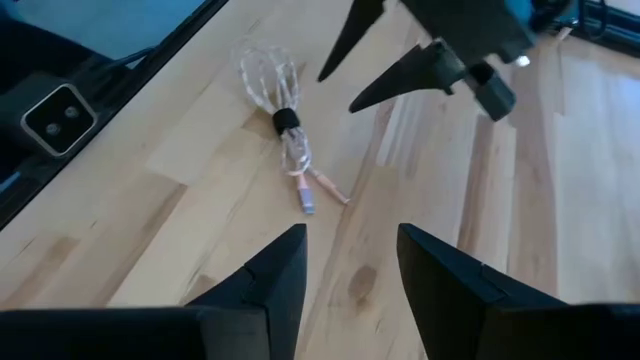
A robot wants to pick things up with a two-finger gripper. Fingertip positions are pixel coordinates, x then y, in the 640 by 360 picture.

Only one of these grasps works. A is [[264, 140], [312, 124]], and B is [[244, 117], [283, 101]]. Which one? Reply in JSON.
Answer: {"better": "A", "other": "blocked"}

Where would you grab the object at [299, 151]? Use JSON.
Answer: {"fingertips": [[263, 132], [306, 120]]}

